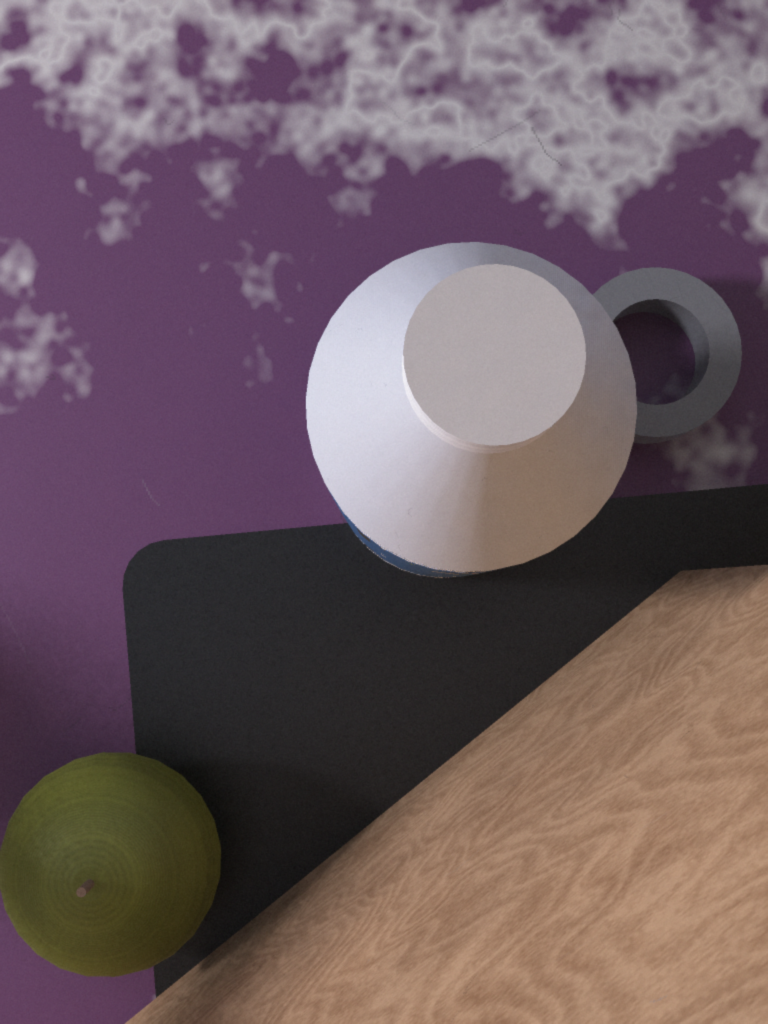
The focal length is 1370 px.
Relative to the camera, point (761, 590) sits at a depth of 31 centimetres.
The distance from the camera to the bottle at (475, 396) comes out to 22 centimetres.
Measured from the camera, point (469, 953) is 21 centimetres away.
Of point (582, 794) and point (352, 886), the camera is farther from point (352, 886).
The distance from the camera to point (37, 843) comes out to 37 centimetres.
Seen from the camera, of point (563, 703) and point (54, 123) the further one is point (54, 123).
